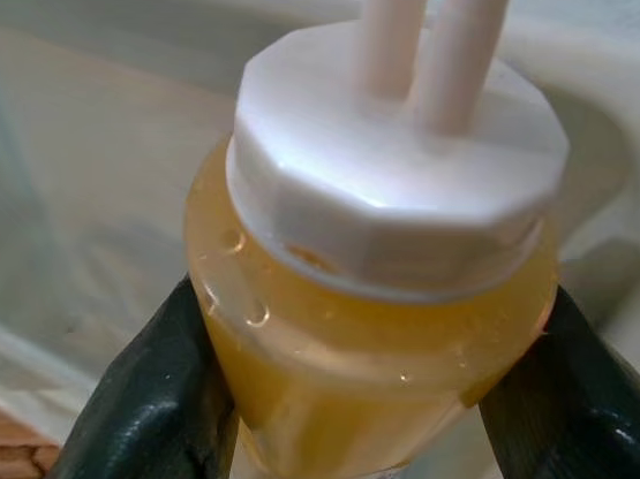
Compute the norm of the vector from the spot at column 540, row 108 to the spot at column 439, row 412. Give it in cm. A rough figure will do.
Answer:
4 cm
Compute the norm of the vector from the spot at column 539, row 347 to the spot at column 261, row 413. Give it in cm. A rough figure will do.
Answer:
4 cm
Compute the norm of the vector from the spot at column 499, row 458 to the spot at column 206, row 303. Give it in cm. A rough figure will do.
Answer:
6 cm
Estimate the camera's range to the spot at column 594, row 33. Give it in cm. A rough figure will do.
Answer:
7 cm
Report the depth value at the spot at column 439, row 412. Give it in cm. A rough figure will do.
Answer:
6 cm
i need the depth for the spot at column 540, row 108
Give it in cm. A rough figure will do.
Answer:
6 cm
